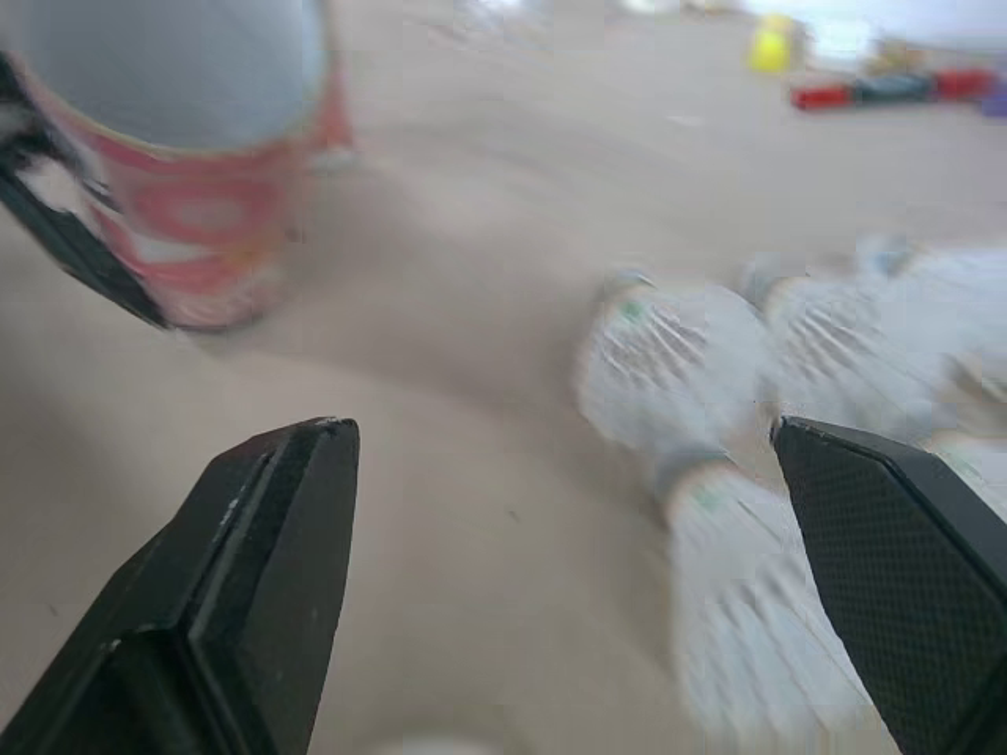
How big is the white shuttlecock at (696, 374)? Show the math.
Actual size ≈ 6.4 cm
Edge pixels: (587, 336), (759, 397)
Size in the image = √((759 - 587)² + (397 - 336)²) = 182 px
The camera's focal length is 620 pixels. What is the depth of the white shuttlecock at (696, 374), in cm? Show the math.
Distance from the camera = focal length · actual size / size in the image = 620 · 6.4 / 182 = 21.8 cm
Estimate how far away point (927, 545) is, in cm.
6.6
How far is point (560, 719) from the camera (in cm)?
13.9
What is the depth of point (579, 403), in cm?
21.0
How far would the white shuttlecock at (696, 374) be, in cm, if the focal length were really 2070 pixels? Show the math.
Distance from the camera = focal length · actual size / size in the image = 2070 · 6.4 / 182 = 72.8 cm
